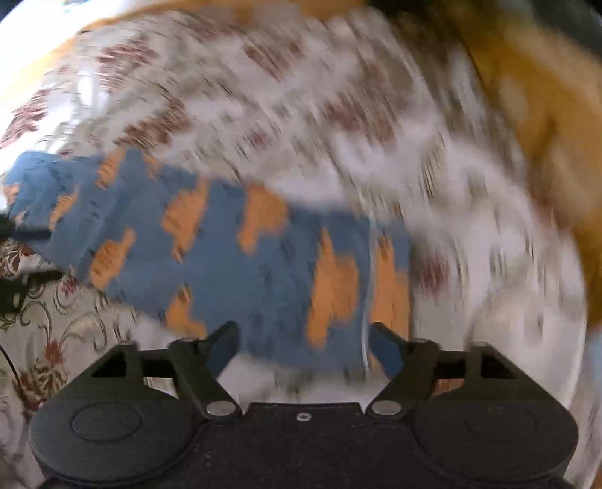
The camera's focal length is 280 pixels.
Is pixel (400,246) in front of pixel (361,99), as seen from the camera? Answer in JSON. -> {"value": true}
Who is nearer to the camera, pixel (527,242) or pixel (105,426)? Answer in JSON. -> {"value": "pixel (105,426)"}
Using depth, how far is pixel (105,426) from pixel (400,246)? Answer in cm. No need to be exact. Answer in JSON. -> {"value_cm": 24}
